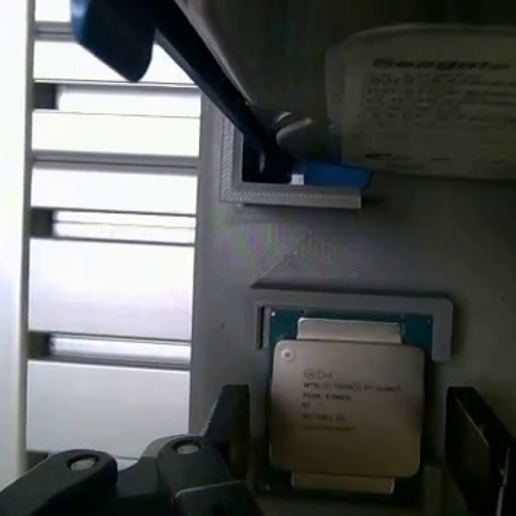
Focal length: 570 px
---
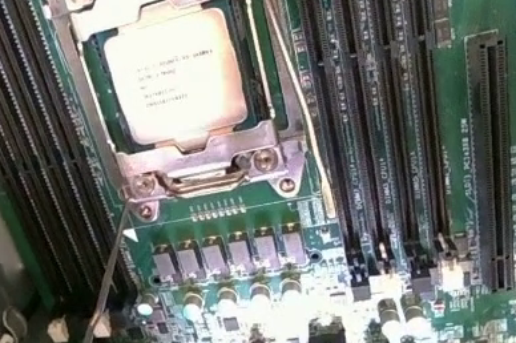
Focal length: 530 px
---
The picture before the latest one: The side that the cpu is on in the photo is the right.
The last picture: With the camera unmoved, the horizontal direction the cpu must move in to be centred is right.
